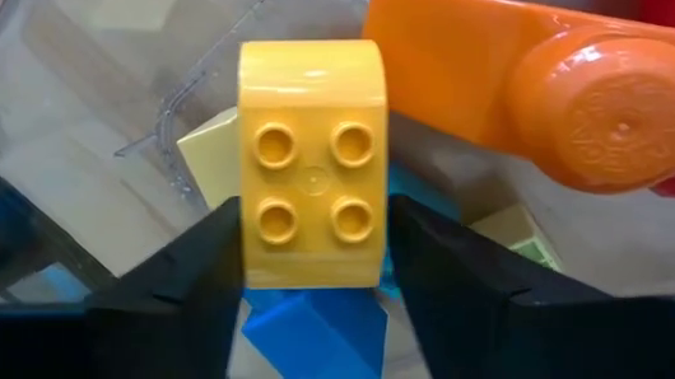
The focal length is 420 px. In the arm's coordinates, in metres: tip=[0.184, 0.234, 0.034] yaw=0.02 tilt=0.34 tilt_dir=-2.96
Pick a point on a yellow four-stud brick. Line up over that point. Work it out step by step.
Yellow four-stud brick: at (311, 181)
Spot straight below the gripper: (326, 218)
Error right in the picture ≈ -0.001 m
Error up in the picture ≈ 0.019 m
Picture right, in the arm's axes = (cos(yaw), sin(yaw)) = (cos(0.02), sin(0.02)) = (1.000, 0.020)
Picture up, in the arm's axes = (-sin(yaw), cos(yaw)) = (-0.020, 1.000)
Move = error right * picture right + error up * picture up = -0.001 * (1.000, 0.020) + 0.019 * (-0.020, 1.000) = (-0.001, 0.019) m
New position = tip + move = (0.184, 0.234) + (-0.001, 0.019) = (0.183, 0.253) m
Length of the move = sqrt((-0.001)^2 + 0.019^2) = 0.019 m
Lined up to begin with (within 0.02 m)? 0.019 < 0.02, so yes
